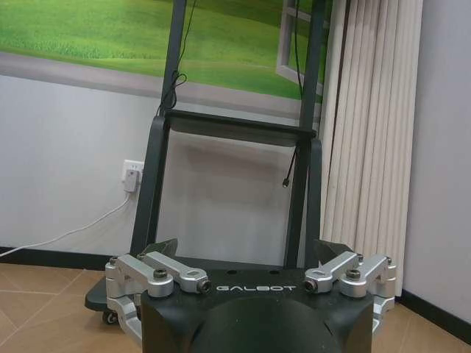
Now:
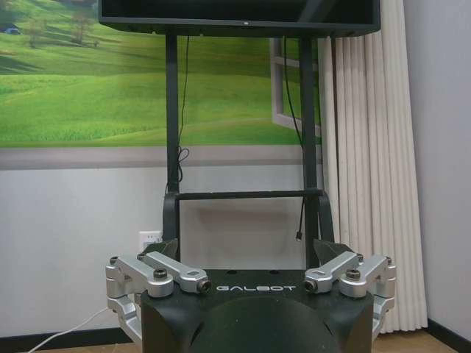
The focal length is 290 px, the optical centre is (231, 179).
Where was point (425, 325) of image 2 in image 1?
[399, 294]
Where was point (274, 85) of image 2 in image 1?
[283, 36]
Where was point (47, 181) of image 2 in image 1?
[36, 93]
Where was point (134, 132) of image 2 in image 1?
[133, 58]
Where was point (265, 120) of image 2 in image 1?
[268, 69]
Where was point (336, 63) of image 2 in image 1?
[349, 18]
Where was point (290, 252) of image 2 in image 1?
[274, 206]
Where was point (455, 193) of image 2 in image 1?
[449, 160]
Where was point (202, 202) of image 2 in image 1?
[192, 140]
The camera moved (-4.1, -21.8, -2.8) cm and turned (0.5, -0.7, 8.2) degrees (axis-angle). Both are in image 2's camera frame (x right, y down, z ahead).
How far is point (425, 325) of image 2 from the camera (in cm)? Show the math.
In image 1: (399, 294)
Lens distortion: small
Without the rotation = (399, 294) rotated by (-0.5, 0.7, -8.2) degrees = (419, 272)
Parallax in y = 272 - 325 = -53 px
Pixels from centre = 272 - 179 = 93 px
Depth = (focal length * move down - pixels from centre * move ahead) / parallax = (290 * (-21.8) - 93 * (-2.8)) / (-53) = (-6322 - (-260.4)) / (-53) = -6061.6 / (-53) = 114.4 cm
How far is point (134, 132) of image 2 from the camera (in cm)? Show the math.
In image 1: (133, 58)
Lens distortion: small
Without the rotation = (133, 58) rotated by (-0.5, 0.7, -8.2) degrees = (121, 76)
Parallax in y = 76 - 132 = -56 px
Pixels from centre = 76 - 179 = -103 px
Depth = (focal length * move down - pixels from centre * move ahead) / parallax = (290 * (-21.8) - (-103) * (-2.8)) / (-56) = (-6322 - 288.4) / (-56) = -6610.4 / (-56) = 118.0 cm
